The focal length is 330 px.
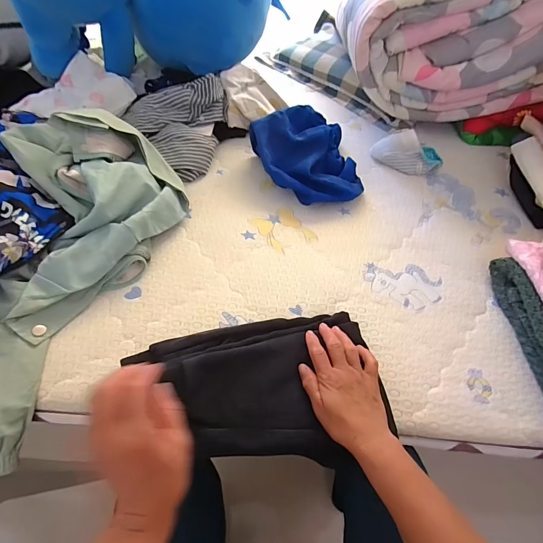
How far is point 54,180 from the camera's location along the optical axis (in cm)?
53.6

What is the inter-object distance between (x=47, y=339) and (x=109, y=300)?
9.6cm

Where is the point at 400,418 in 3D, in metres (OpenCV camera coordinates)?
(0.174, 0.197, 0.446)

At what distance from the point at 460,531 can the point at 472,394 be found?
0.215m

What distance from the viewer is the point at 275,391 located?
0.420 meters

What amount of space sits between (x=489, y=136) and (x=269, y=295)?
789 mm

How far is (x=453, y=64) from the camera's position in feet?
2.595

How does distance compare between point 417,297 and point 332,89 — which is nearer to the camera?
point 417,297

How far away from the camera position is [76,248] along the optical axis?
0.508 meters

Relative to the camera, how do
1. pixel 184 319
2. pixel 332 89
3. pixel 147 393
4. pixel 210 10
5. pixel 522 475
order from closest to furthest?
pixel 147 393, pixel 184 319, pixel 210 10, pixel 332 89, pixel 522 475

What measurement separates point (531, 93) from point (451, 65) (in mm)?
216

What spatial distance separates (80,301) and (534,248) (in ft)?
2.434

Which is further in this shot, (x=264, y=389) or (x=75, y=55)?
(x=75, y=55)

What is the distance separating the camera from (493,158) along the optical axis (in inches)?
33.89

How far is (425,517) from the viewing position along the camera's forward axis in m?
0.317

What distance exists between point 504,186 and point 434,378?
1.824 feet

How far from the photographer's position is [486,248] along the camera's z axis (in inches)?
25.41

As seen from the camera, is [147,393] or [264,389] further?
[264,389]

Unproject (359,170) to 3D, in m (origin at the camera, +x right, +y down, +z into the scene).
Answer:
(0.204, -0.234, 0.769)

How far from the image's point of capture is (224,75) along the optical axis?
0.802m

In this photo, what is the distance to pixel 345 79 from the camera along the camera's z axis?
972 millimetres

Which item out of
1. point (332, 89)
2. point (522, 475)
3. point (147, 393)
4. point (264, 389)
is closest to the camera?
point (147, 393)

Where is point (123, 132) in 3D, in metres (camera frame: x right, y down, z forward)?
(-0.264, -0.248, 0.593)
